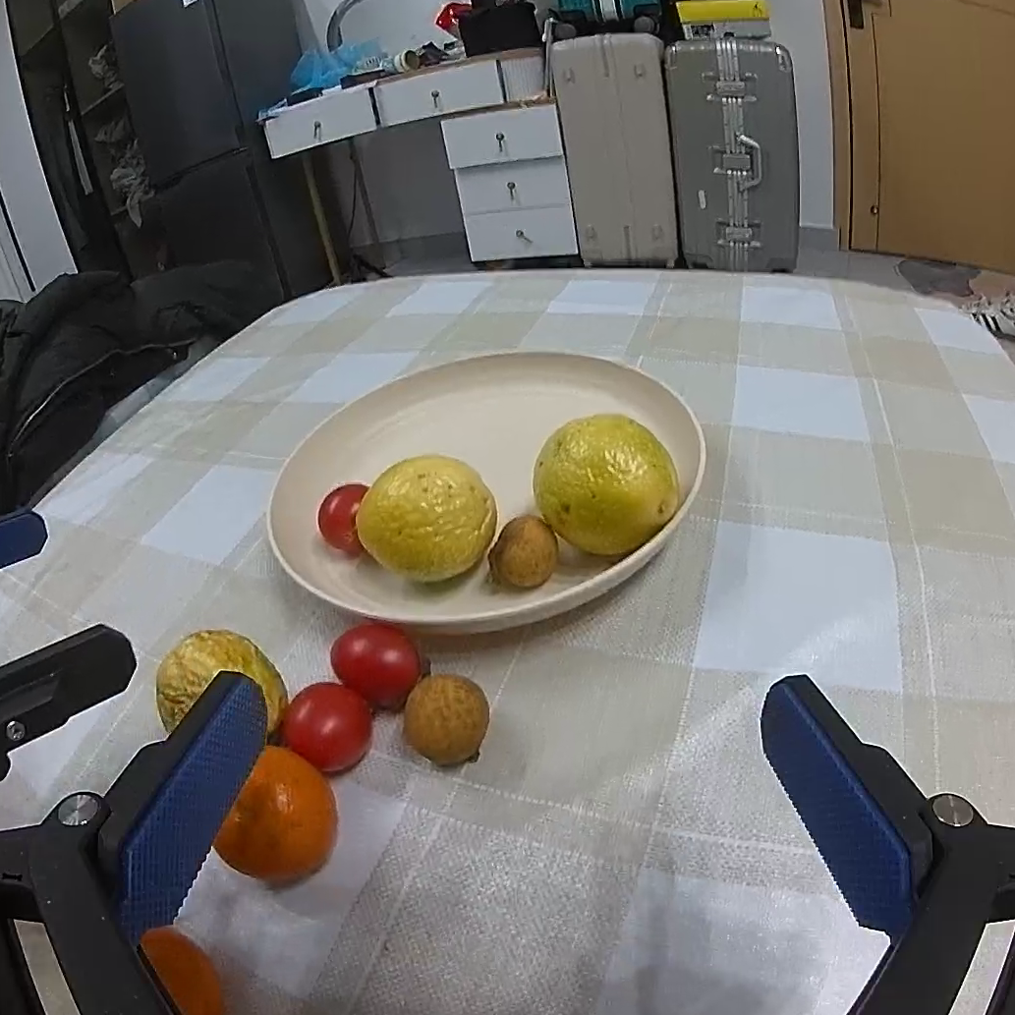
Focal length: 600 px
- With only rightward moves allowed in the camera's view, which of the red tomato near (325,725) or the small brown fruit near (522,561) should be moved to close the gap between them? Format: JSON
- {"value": "the red tomato"}
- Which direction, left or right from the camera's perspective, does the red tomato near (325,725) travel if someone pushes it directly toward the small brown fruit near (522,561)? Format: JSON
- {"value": "right"}
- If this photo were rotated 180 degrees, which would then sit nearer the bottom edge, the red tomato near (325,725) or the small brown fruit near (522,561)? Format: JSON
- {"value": "the small brown fruit"}
